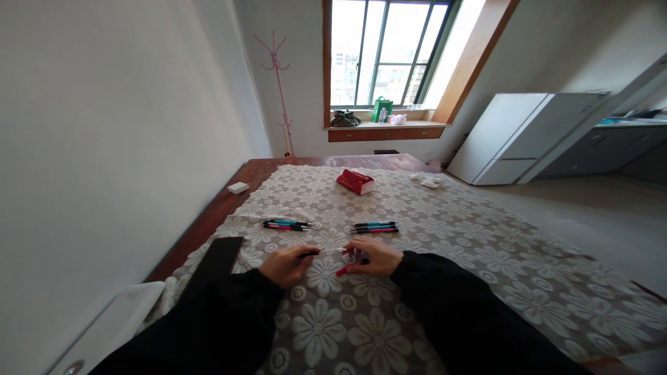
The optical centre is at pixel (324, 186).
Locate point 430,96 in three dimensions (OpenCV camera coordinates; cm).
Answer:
(134.7, -152.0, 205.0)

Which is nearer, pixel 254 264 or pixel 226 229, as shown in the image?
pixel 254 264

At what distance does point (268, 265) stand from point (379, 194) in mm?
459

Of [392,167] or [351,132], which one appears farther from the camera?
[351,132]

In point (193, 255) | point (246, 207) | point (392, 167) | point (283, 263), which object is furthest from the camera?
point (392, 167)

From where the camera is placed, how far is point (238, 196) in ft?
2.003

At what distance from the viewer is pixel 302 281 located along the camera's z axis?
330 mm

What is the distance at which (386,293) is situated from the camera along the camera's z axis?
1.018 ft

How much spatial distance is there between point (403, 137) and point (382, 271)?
207.1 centimetres

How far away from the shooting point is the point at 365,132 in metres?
1.826

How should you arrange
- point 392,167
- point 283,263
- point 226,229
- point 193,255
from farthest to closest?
point 392,167
point 226,229
point 193,255
point 283,263

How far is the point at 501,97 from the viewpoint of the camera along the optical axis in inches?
54.11

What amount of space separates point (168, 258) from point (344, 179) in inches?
23.26

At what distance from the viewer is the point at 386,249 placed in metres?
0.319

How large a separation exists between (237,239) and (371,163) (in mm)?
739

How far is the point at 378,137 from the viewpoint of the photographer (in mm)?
1881

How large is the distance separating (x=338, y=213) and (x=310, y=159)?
1.834ft

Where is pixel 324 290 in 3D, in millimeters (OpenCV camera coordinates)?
(-2, 268, 314)

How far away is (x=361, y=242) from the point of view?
13.96 inches

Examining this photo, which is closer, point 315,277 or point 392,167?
point 315,277

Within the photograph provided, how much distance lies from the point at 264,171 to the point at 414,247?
72.4 cm

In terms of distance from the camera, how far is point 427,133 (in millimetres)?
1918

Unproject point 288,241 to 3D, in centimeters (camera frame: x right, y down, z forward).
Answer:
(-9.6, 18.9, 42.3)
